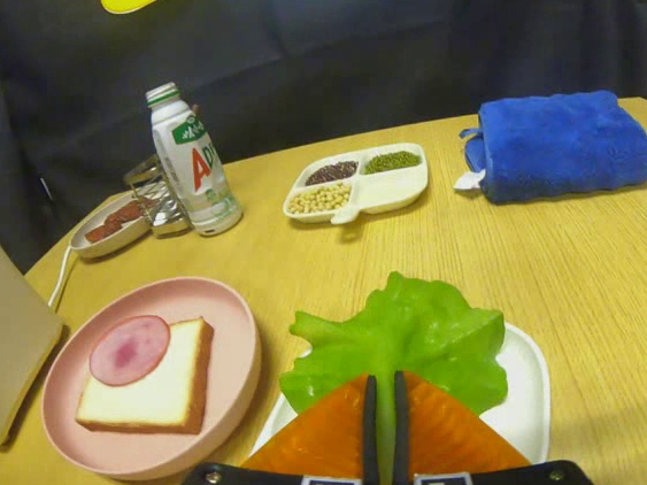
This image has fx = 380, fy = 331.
Input: Looking at this photo, is the bottle located at column 193, row 161 or the bread slice located at column 161, row 394 farther from where the picture was taken?
(1) the bread slice
(2) the bottle
Output: 2
Input: I need the actual distance from the bottle located at column 193, row 161 to the white tray located at column 530, row 399, not the on-screen one.
(1) 16 in
(2) 4 in
(3) 9 in
(4) 2 in
Output: 1
Input: Do you think the blue towel located at column 563, row 143 or the white tray located at column 530, row 399 is closer to the camera?
(1) the white tray
(2) the blue towel
Output: 1
Input: Say the depth of the spot at column 437, row 193.
(1) 27 in
(2) 47 in
(3) 83 in
(4) 15 in
Output: 4
Input: Please report the distance between the lens and the spot at column 591, row 152.
(1) 11 in
(2) 7 in
Output: 1
